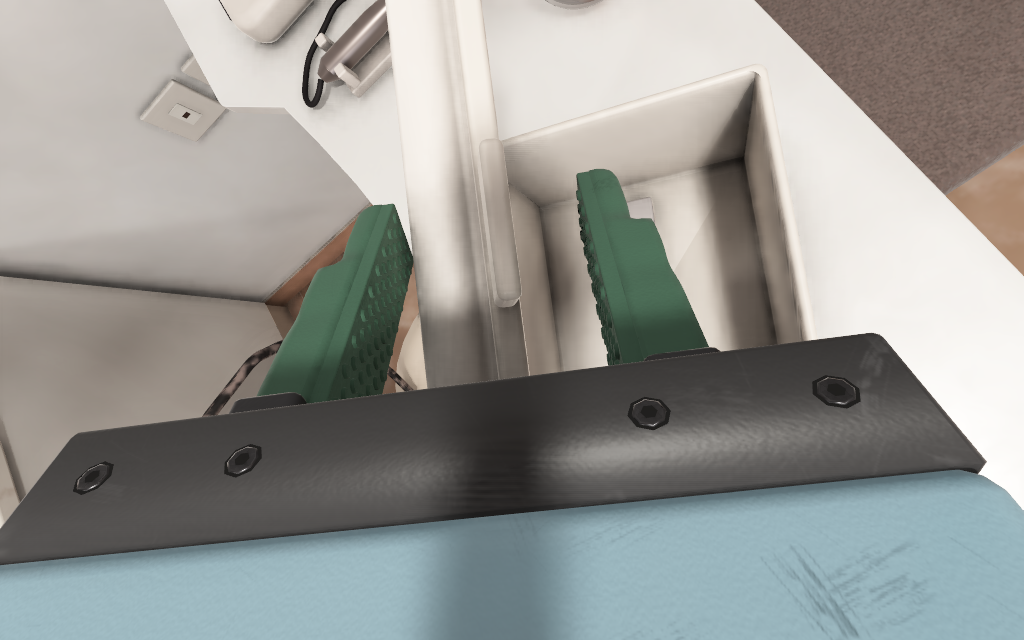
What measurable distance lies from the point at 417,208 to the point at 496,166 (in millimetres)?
29

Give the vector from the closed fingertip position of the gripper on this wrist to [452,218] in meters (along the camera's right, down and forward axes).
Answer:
(-0.010, 0.002, -0.011)

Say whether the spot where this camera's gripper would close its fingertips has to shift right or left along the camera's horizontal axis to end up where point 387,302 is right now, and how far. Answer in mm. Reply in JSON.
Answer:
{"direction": "left", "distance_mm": 24}

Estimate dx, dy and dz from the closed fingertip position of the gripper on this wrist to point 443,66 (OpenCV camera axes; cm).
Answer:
(-1.3, -4.2, -0.4)

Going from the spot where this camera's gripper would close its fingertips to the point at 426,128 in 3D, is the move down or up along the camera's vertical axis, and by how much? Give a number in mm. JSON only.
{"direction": "up", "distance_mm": 23}

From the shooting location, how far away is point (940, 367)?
0.33m

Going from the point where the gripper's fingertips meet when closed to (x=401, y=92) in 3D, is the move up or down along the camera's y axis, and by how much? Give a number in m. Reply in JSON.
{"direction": "up", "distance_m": 0.035}

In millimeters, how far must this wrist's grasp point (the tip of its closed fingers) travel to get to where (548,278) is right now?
269

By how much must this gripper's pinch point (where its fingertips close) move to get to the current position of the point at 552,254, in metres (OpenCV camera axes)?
(0.039, -0.024, 0.269)

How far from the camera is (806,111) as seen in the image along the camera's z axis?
36.2 cm

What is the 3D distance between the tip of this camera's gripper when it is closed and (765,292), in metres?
0.28

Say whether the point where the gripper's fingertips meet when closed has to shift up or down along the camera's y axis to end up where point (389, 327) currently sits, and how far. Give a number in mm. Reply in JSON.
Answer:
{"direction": "down", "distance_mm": 31}

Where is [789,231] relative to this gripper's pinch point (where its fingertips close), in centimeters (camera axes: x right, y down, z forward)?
(13.8, -1.3, 9.7)

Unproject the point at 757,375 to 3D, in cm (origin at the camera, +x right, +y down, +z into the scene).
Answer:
(2.9, 0.7, 6.2)

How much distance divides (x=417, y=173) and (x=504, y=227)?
0.117 ft

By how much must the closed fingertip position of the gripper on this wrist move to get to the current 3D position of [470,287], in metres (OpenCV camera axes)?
(-0.005, 0.021, -0.012)

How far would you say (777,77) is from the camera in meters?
0.37

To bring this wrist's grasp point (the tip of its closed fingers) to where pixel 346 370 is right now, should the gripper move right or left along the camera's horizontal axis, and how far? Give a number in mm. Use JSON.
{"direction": "left", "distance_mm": 25}

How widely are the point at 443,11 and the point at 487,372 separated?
0.10 m

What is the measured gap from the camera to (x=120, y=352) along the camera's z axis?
1044 millimetres
